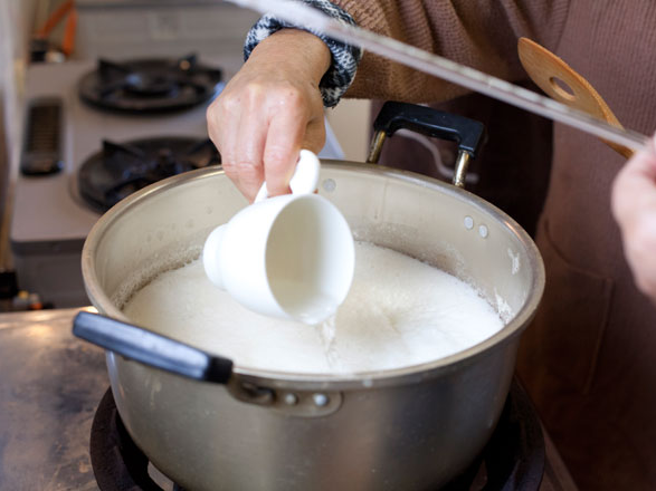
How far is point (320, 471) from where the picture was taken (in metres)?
0.46

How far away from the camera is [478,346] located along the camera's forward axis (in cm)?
43

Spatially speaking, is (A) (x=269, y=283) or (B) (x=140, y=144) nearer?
(A) (x=269, y=283)

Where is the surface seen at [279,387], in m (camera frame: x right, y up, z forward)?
(-0.03, -0.08, 0.40)

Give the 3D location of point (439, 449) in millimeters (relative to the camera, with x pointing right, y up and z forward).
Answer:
(79, -145, 488)

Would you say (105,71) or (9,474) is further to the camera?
(105,71)

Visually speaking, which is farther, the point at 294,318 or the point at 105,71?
the point at 105,71

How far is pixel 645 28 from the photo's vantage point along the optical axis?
2.37ft

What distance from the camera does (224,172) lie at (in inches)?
26.0

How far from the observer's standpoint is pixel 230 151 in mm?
594

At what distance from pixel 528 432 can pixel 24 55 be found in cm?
191

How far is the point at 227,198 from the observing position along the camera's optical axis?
28.0 inches

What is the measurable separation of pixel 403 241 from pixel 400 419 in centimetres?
33

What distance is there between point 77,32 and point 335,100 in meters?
1.41

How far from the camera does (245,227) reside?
21.0 inches

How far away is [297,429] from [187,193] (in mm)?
316

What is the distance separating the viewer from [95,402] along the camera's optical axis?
0.70m

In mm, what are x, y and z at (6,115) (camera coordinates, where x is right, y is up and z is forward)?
(-764, 309, 1636)

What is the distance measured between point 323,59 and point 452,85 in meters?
0.26

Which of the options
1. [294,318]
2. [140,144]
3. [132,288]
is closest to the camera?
[294,318]

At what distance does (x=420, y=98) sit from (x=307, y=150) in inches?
10.9

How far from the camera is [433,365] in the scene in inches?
16.3

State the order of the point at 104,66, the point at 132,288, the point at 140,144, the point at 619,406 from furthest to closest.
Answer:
the point at 104,66 > the point at 140,144 > the point at 619,406 > the point at 132,288
